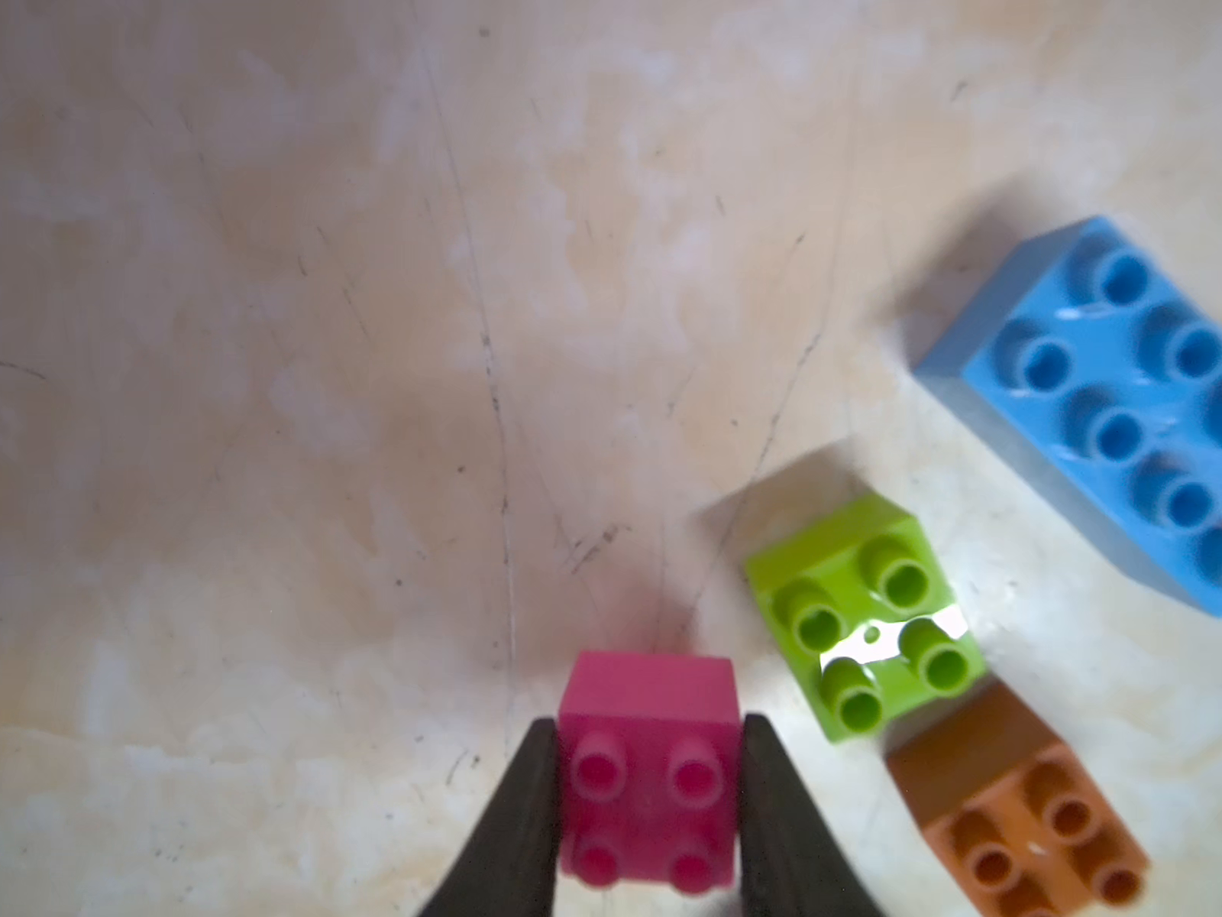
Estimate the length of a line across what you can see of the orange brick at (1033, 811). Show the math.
True size ≈ 3.1 cm
Endpoints: (949, 872), (1087, 773)
Size in the image = √((1087 − 949)² + (872 − 773)²) = 170 px
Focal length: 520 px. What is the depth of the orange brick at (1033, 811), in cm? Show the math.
Depth = focal length × true size ÷ size in the image = 520 × 3.1 ÷ 170 = 9.5 cm
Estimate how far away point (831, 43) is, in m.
0.097
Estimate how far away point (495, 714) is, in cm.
12.1
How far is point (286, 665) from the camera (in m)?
0.122
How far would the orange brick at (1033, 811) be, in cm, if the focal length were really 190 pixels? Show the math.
Depth = focal length × true size ÷ size in the image = 190 × 3.1 ÷ 170 = 3.5 cm
